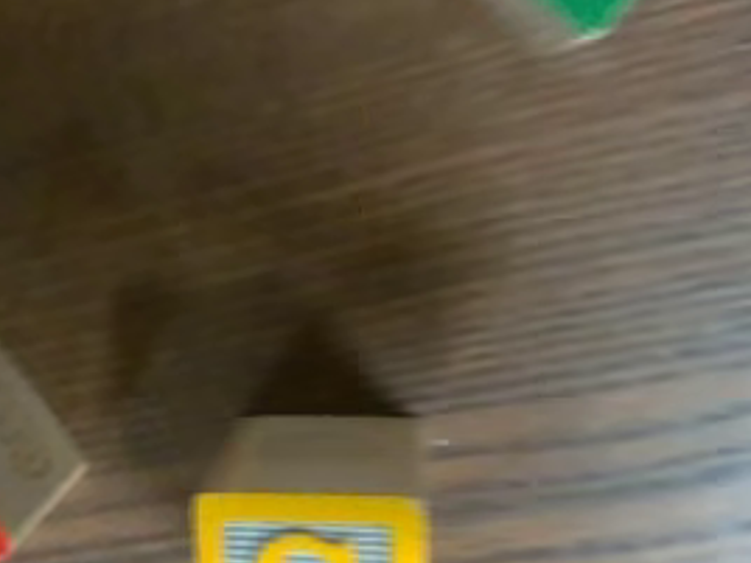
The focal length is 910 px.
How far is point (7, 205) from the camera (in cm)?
14.1
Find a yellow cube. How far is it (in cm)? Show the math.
Location: (312, 513)
Edge pixels: (197, 555), (427, 555)
Span in pixels = 427 − 197 = 230 px
Real span ≈ 3.1 cm
Depth = focal length × real span ÷ span in pixels = 910 × 3.1 ÷ 230 = 12.3 cm
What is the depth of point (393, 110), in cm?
13.3
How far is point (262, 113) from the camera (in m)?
0.135
